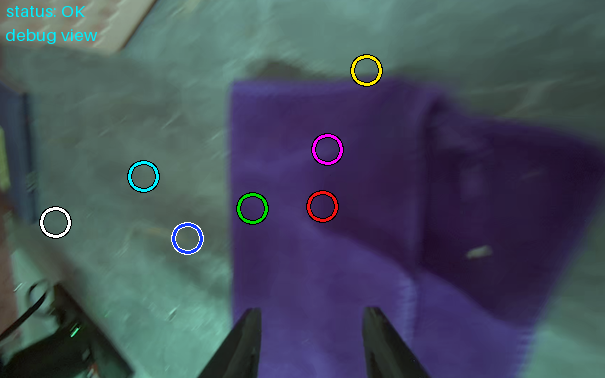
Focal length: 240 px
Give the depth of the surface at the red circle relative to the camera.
13.9cm
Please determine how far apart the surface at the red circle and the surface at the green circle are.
5.3cm
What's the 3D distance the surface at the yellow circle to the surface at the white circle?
46.3cm
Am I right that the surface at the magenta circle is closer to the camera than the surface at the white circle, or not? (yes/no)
yes
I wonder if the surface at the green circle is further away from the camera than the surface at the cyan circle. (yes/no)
no
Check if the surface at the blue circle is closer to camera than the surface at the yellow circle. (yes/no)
no
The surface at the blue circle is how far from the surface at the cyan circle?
7.2cm
